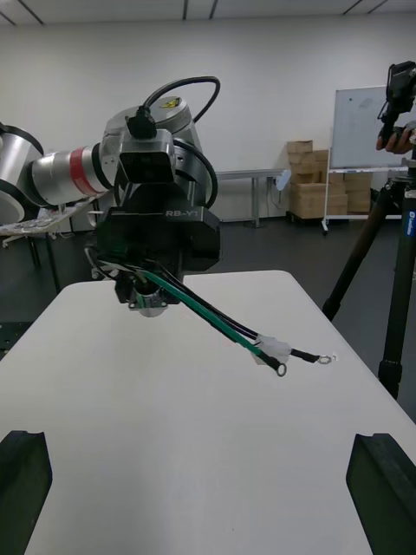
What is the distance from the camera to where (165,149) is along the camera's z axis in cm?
26.6

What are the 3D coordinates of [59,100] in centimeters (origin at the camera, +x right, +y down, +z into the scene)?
(-205.9, -255.5, 483.2)

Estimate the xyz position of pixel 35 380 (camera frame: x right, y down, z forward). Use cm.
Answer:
(-31.8, 19.3, 64.0)

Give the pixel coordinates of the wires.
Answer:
[217, 321]

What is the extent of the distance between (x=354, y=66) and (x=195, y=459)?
5859 mm

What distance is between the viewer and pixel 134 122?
0.26m

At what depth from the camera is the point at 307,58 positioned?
475.3cm

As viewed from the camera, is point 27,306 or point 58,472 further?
point 27,306

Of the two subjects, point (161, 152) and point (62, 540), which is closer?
point (161, 152)

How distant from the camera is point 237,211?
547.9 centimetres

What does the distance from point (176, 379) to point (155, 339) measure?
0.537 ft

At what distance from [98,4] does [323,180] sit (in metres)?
3.71

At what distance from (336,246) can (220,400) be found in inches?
157.24

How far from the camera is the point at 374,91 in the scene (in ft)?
13.49

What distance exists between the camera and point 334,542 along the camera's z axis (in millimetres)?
346

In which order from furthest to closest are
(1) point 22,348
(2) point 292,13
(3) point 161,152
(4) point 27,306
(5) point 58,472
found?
(2) point 292,13 > (4) point 27,306 > (1) point 22,348 > (5) point 58,472 > (3) point 161,152

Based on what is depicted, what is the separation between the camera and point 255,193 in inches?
209.35

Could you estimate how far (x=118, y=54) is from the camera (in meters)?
4.69
